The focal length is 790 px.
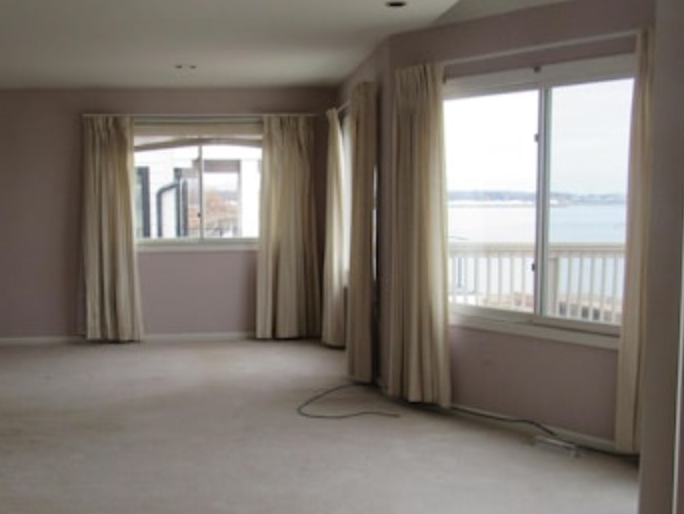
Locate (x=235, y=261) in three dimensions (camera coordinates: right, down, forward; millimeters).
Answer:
(-1079, 44, 7907)

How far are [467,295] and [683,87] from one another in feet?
10.9

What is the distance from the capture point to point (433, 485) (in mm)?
3778

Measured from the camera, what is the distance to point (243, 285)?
26.0 feet

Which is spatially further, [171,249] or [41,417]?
[171,249]

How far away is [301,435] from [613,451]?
171 centimetres

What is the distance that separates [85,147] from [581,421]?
204 inches

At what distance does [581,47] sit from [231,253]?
14.2ft

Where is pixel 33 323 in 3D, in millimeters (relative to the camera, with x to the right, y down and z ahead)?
(-3015, 644, 7547)

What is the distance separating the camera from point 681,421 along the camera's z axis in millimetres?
2082

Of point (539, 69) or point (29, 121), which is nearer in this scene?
point (539, 69)

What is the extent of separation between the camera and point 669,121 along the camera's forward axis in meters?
2.15

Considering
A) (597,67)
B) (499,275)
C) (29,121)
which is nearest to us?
(597,67)

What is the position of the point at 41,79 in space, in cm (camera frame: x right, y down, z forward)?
(-266, -157, 693)

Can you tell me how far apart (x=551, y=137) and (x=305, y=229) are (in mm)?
3399

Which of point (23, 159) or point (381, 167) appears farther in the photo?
point (23, 159)

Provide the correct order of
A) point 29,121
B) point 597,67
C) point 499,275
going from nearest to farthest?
point 597,67 → point 499,275 → point 29,121

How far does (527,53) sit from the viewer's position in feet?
15.5

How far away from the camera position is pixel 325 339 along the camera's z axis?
24.4 ft

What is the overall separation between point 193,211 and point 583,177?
4377mm

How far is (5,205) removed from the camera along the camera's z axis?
746cm

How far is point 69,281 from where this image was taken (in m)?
7.57

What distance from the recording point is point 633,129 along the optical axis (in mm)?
4114
